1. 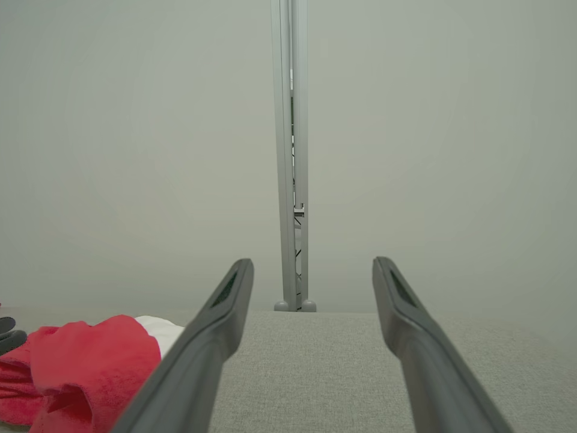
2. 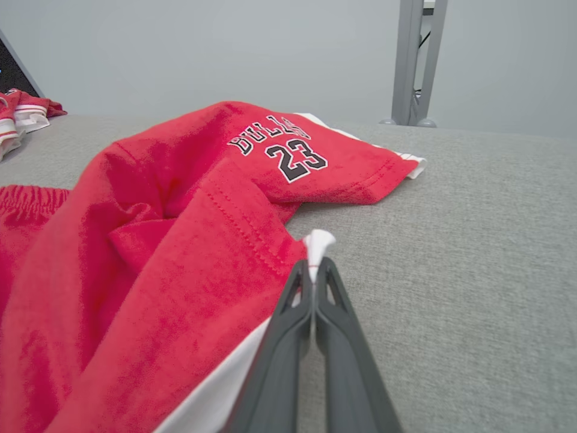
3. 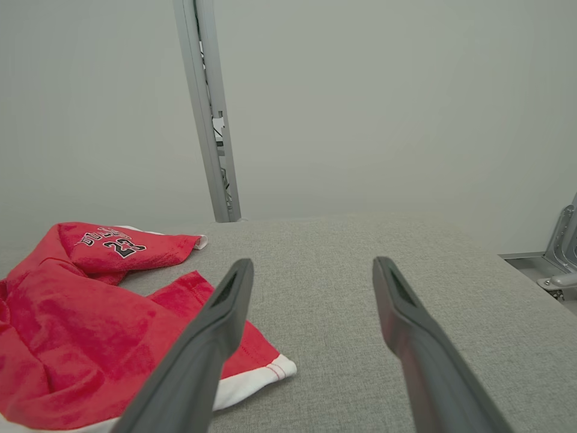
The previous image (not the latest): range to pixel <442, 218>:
19cm
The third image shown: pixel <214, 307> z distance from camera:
8cm
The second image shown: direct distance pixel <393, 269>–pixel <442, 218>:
6cm
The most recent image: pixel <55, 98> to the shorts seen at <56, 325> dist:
60cm
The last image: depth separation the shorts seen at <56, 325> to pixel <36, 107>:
41cm
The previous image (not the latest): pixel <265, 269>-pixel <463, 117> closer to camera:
pixel <265, 269>
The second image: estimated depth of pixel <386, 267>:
16cm
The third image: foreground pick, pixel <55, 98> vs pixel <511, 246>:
pixel <55, 98>
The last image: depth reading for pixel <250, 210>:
77cm
